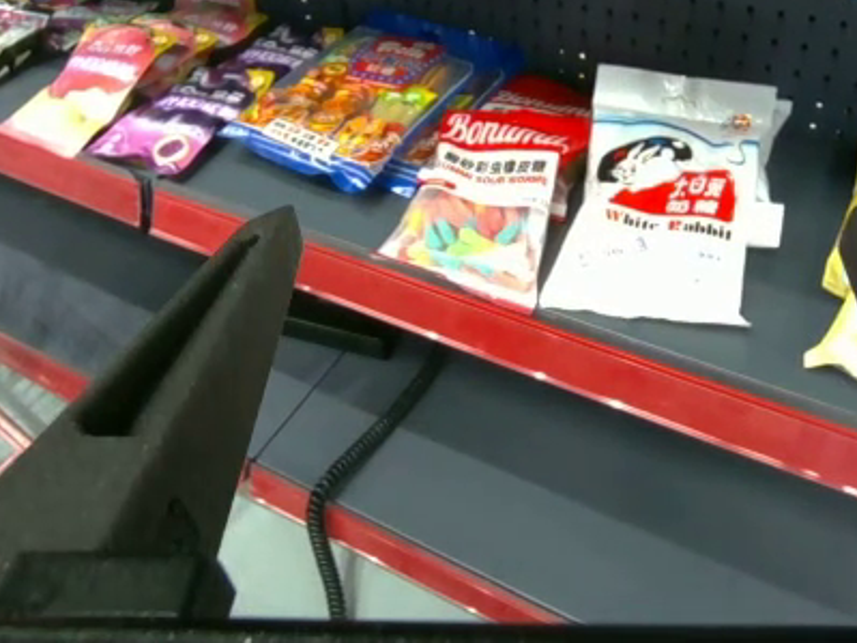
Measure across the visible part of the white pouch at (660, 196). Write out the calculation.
Physical size ~ 11.7 cm
Edges: (587, 182), (748, 214)
Size in the image = sqrt((748 - 587)**2 + (214 - 182)**2) = 164 px
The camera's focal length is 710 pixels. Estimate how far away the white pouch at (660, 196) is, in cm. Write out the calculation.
Distance = focal length * physical size / size in the image = 710 * 11.7 / 164 = 50.7 cm
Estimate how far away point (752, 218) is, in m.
0.508
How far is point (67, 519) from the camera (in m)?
0.067
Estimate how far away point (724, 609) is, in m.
0.735
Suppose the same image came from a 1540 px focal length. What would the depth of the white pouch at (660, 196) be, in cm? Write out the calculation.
Distance = focal length * physical size / size in the image = 1540 * 11.7 / 164 = 109.9 cm
